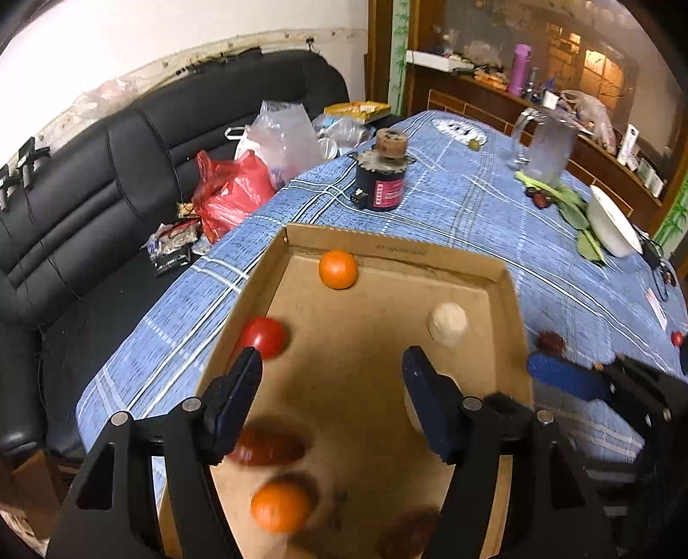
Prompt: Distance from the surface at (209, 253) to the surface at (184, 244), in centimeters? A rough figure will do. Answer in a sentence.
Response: It comes to 54 cm.

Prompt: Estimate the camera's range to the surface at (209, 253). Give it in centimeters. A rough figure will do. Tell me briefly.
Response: About 25 cm from the camera.

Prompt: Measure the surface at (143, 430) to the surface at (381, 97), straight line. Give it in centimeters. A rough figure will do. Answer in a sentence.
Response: My estimate is 160 cm.

